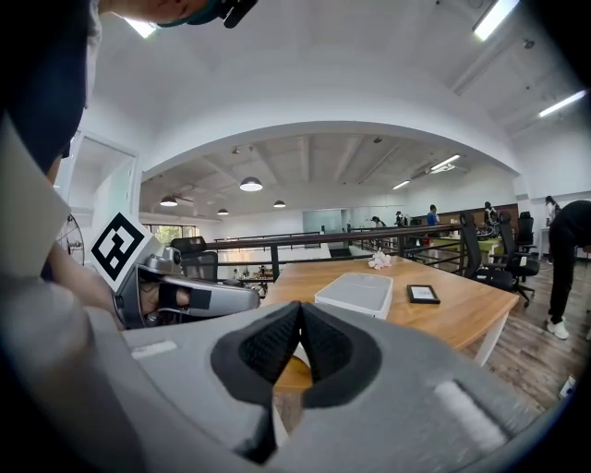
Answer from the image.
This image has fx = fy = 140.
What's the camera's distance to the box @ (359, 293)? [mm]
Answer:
approx. 411 millimeters
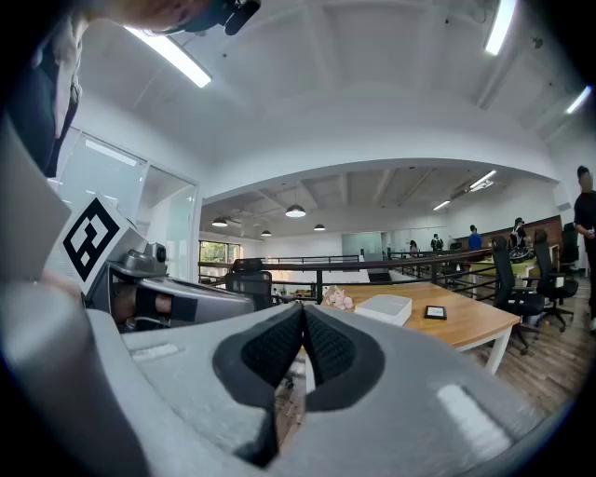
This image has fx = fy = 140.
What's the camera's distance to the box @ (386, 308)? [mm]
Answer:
approx. 570 millimeters
